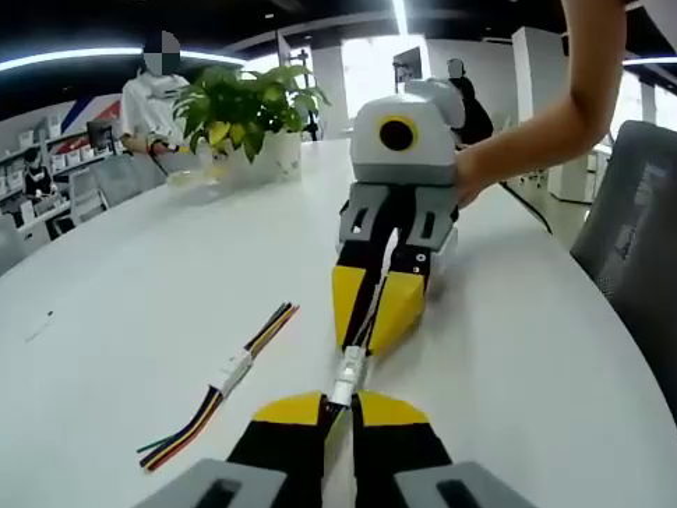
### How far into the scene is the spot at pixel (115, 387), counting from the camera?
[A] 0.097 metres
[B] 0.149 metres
B

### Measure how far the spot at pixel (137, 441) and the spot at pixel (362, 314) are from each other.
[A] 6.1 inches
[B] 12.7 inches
A

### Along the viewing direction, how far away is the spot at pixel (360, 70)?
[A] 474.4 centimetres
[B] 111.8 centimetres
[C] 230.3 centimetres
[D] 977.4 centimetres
A

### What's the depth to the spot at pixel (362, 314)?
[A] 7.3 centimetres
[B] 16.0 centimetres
B

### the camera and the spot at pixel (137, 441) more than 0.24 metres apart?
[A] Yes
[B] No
B

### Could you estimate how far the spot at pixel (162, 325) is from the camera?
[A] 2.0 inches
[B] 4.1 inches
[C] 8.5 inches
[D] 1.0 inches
C

